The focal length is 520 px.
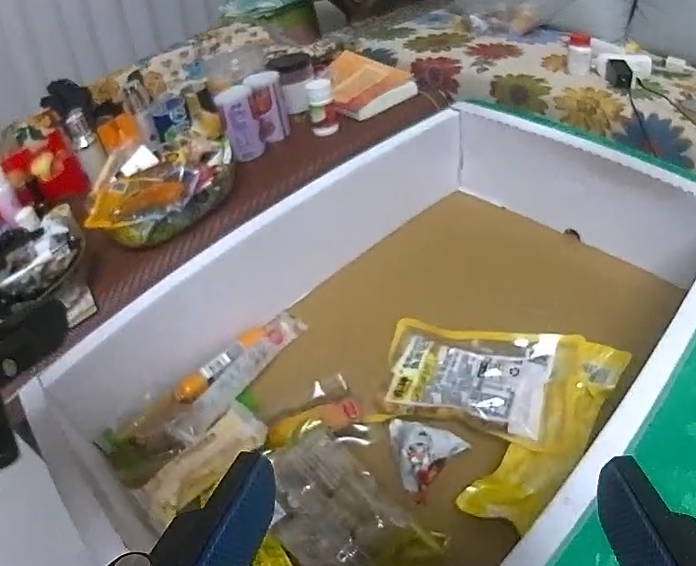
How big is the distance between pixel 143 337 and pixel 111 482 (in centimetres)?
10.7

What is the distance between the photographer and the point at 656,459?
0.979 ft

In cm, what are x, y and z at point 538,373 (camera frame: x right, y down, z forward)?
(12.9, 6.1, 33.7)

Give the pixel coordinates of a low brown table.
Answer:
(285, 185)

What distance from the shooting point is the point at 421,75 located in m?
1.09

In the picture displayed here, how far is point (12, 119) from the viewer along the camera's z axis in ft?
7.17

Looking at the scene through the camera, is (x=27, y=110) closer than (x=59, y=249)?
No

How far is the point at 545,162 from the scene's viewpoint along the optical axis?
0.46 metres

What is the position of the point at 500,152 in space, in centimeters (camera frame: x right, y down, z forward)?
(14.7, -13.2, 49.5)

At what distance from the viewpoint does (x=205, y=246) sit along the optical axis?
2.374ft

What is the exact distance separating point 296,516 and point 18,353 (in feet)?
0.61

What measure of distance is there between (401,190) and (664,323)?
273mm

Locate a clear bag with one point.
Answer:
(336, 508)

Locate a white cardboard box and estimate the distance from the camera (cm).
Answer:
(692, 307), 26.8 cm

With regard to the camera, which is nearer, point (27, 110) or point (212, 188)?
point (212, 188)

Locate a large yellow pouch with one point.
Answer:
(498, 372)

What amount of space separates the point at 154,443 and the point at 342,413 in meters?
0.14

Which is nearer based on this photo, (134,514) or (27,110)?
(134,514)

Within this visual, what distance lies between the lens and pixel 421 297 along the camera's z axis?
0.45m

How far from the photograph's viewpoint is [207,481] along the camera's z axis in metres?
0.32

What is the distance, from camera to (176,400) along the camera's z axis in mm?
389
